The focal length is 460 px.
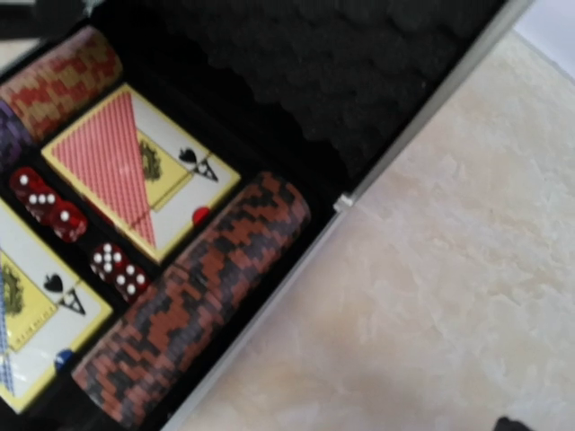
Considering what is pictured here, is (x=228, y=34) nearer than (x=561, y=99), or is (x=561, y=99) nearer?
(x=228, y=34)

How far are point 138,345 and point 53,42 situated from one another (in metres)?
0.186

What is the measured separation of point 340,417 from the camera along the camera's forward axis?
236 mm

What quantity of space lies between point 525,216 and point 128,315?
0.936ft

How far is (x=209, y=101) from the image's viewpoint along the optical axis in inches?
9.78

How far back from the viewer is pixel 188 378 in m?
0.199

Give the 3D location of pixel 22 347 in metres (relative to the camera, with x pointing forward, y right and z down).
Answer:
(0.190, -0.120, 0.061)

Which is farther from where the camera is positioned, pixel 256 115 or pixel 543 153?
pixel 543 153

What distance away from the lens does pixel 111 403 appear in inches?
6.86

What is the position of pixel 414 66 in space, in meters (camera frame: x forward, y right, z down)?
(0.156, 0.047, -0.053)

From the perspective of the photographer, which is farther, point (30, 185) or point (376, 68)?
point (30, 185)

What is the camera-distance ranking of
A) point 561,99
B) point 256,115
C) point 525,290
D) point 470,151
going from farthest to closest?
point 561,99 > point 470,151 > point 525,290 > point 256,115

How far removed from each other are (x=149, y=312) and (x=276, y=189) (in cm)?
8.6

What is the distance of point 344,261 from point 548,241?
17.2 cm

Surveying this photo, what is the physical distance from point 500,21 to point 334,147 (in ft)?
0.467

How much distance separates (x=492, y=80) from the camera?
0.376 m

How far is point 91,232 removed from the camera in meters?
0.226

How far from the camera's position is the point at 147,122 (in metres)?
0.247

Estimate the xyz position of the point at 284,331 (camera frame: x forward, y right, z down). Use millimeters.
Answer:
(248, 1, 64)

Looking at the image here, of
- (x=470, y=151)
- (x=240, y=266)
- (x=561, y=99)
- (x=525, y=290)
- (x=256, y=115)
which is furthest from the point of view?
(x=561, y=99)

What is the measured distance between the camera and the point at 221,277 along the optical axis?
0.678ft

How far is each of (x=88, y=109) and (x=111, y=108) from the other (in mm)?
14

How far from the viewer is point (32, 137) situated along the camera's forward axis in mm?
225
